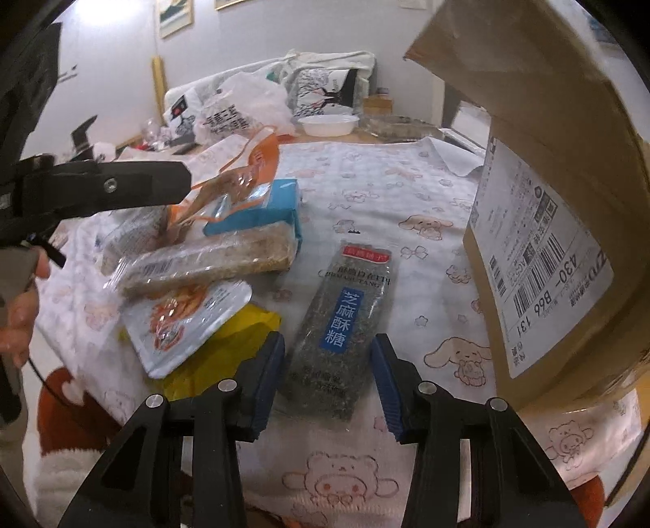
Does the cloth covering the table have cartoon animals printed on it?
Yes, the cloth is printed with cartoon animals.
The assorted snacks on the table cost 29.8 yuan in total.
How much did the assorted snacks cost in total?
29.8 yuan
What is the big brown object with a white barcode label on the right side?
It is an open cardboard box with a shipping label.
Estimate the camera's range to the dark sesame candy pack at 345,321. (in centimeters) Leave out the unit.
13.7
Estimate depth: the point at 121,213. (in centimeters) Leave out the unit.
16.4
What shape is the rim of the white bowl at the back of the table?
Round
